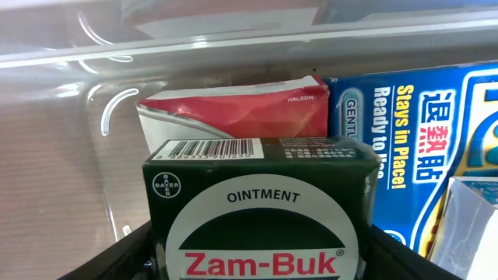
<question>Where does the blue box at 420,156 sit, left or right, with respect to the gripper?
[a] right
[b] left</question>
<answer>[a]</answer>
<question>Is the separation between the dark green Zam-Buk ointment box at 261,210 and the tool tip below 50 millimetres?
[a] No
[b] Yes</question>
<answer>[b]</answer>
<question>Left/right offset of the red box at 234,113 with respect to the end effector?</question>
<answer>left by 5 millimetres</answer>
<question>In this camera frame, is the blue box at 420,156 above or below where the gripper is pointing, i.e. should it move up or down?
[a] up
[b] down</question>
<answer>[a]</answer>
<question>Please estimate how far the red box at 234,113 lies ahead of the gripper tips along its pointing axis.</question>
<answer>13 millimetres</answer>
